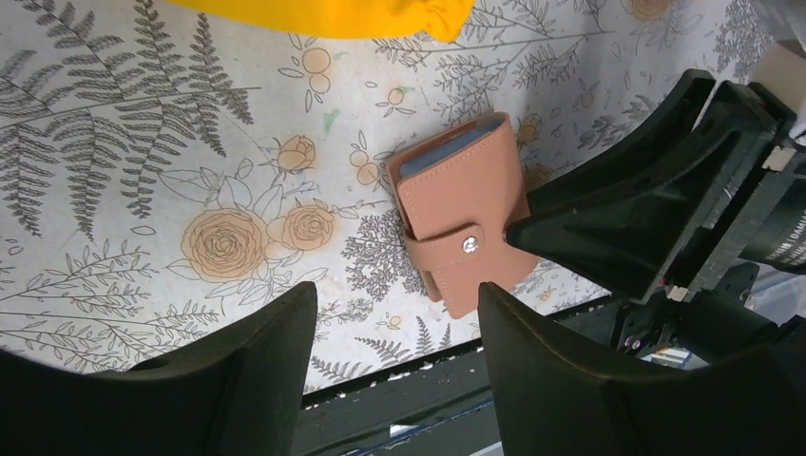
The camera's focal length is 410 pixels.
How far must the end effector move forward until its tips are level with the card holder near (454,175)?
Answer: 7.8cm
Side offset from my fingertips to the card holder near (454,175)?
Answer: 2.8cm to the right
